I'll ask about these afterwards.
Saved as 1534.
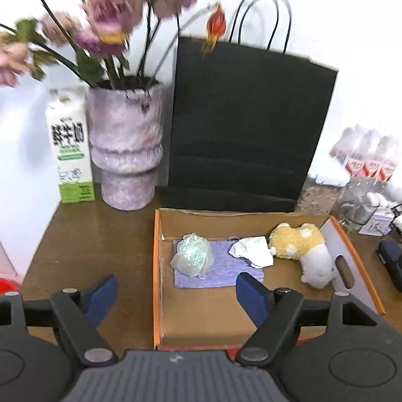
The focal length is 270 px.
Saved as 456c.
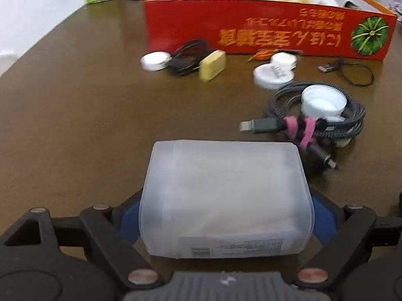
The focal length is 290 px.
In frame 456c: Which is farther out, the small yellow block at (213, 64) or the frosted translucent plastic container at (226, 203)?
It would be the small yellow block.
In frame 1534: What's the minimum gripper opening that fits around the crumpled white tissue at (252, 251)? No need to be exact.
Best guess: 48 mm.
